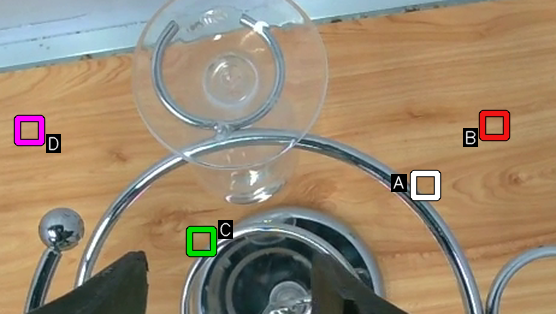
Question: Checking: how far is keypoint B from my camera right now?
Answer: 42.8 cm

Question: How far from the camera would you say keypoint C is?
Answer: 40.8 cm

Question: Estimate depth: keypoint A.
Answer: 41.7 cm

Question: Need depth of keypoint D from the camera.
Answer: 42.9 cm

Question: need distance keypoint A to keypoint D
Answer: 33.1 cm

